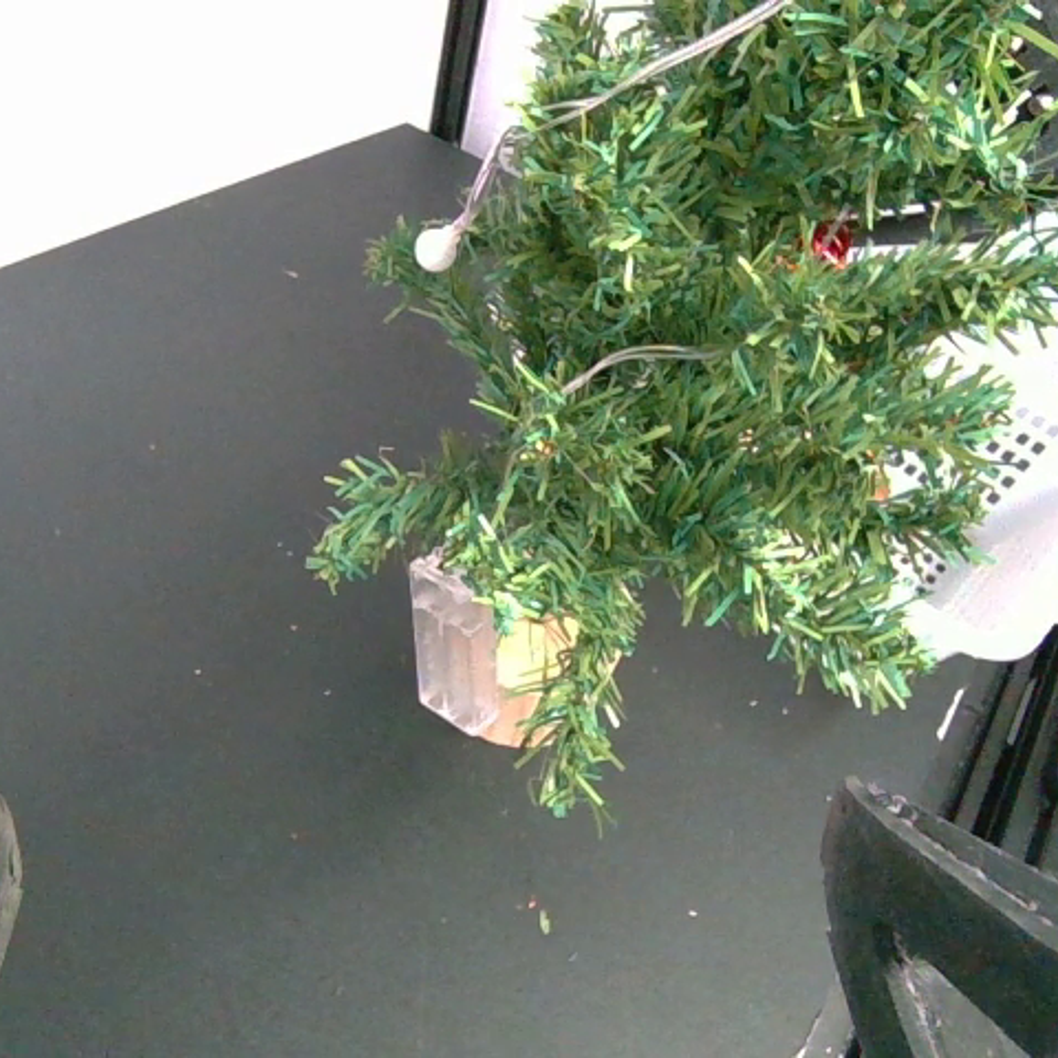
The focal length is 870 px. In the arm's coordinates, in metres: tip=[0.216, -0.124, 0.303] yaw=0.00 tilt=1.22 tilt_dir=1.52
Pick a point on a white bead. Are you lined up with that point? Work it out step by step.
White bead: pixel (439, 243)
Where the gripper would land if lowered straight down: below the image
Gap right in the image ≈ 0.008 m
Gap up in the image ≈ 0.211 m
Image right, in the arm's axes = (cos(yaw), sin(yaw)) = (cos(0.00), sin(0.00)) = (1.000, 0.000)
Image up, in the arm's axes = (-sin(yaw), cos(yaw)) = (0.000, 1.000)
Move = gap right * image right + gap up * image up = 0.008 * (1.000, 0.000) + 0.211 * (0.000, 1.000) = (0.008, 0.211) m
Target = tip + move = (0.216, -0.124) + (0.008, 0.211) = (0.224, 0.087) m
Distance to move = sqrt(0.008^2 + 0.211^2) = 0.211 m
Lined up (within 0.02 m)? 0.211 >= 0.02, so no
